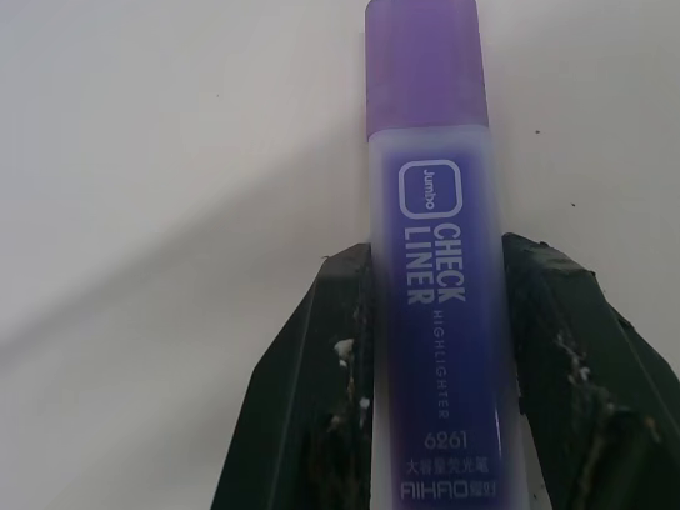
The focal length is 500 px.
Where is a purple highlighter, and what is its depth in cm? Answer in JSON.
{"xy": [450, 411], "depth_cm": 8.0}
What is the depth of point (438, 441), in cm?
7.9
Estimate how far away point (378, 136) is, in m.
0.097
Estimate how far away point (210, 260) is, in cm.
11.0
